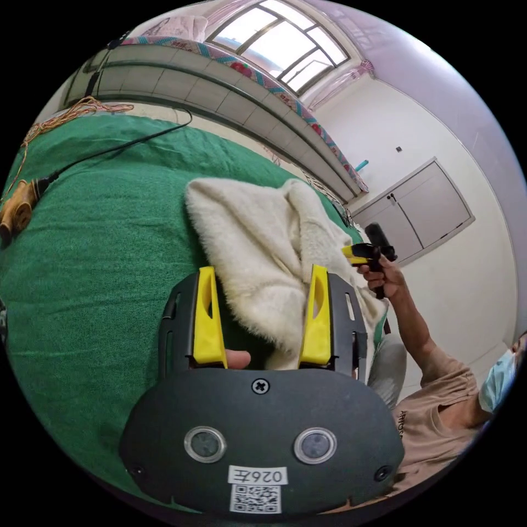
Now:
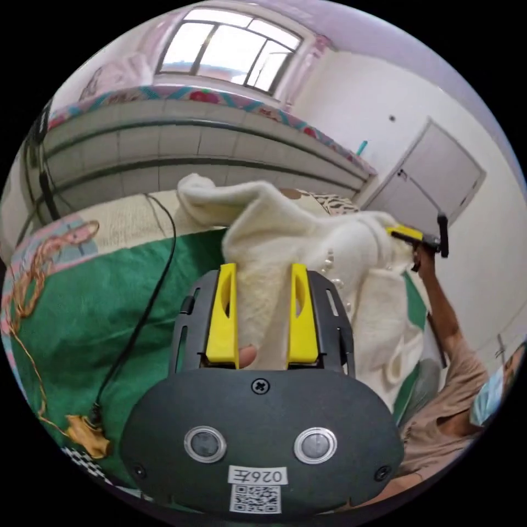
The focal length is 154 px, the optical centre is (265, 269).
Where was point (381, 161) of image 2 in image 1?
[376, 182]
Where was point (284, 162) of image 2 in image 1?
[285, 146]
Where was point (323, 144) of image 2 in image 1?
[325, 143]
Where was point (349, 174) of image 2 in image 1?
[343, 183]
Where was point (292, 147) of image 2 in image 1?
[297, 136]
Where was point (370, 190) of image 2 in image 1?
[358, 205]
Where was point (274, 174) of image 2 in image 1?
[274, 154]
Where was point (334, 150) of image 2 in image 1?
[334, 153]
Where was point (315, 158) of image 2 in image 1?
[315, 154]
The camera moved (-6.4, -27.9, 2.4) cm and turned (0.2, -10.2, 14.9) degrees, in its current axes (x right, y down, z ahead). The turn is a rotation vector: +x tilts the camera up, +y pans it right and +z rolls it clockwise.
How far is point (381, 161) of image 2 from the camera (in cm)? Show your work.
In image 1: (376, 182)
Lens distortion: too large to triangulate
Depth: about 170.0 cm
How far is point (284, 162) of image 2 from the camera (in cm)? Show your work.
In image 1: (285, 146)
Lens distortion: too large to triangulate
Depth: about 114.5 cm
